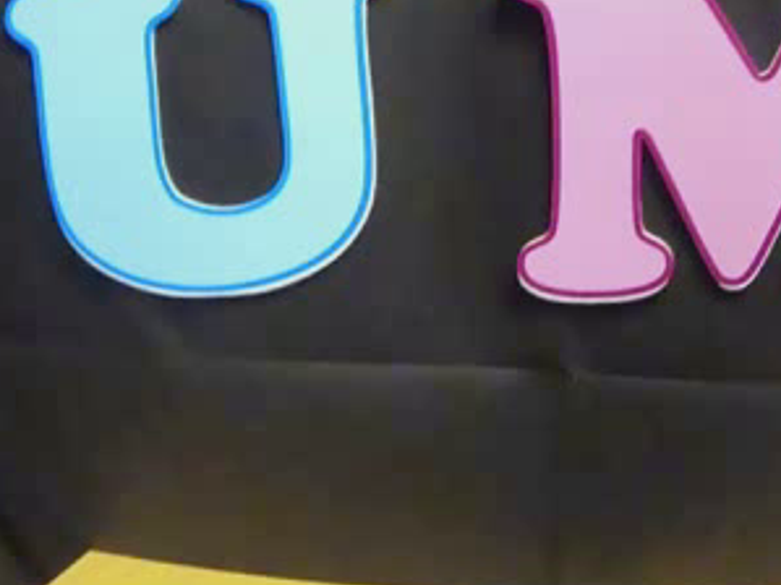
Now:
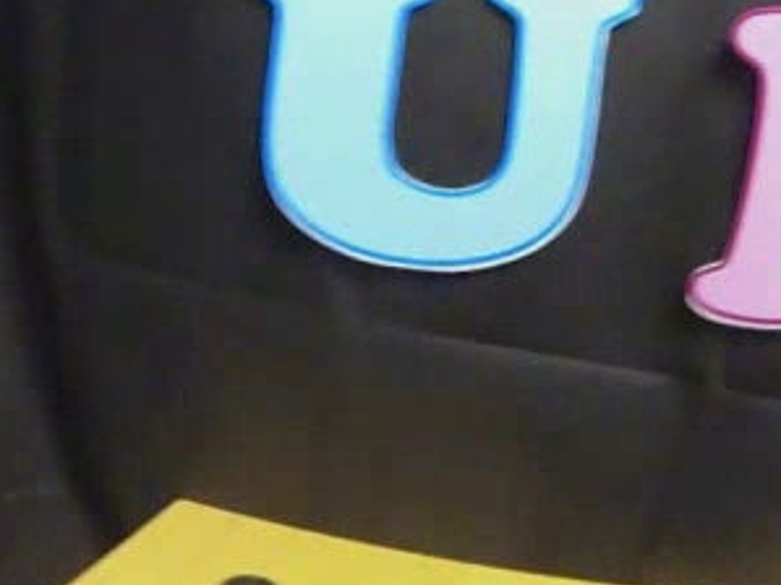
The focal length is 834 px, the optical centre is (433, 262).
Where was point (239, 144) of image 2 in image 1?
[34, 197]
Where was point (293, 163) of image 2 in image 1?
[79, 207]
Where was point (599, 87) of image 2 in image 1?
[368, 64]
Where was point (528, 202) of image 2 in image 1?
[321, 204]
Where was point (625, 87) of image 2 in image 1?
[400, 58]
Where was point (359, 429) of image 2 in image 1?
[223, 465]
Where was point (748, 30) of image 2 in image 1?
out of view
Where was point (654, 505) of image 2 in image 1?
[548, 509]
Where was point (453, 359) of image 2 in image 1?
[290, 382]
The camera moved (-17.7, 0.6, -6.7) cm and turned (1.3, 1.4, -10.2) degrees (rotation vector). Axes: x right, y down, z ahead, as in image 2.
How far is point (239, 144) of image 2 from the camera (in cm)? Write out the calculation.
Match in image 1: (34, 197)
Lens distortion: too large to triangulate
Depth by eye ≈ 74.8 cm
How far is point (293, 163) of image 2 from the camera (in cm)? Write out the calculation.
Match in image 1: (79, 207)
Lens distortion: too large to triangulate
Depth by eye ≈ 73.9 cm
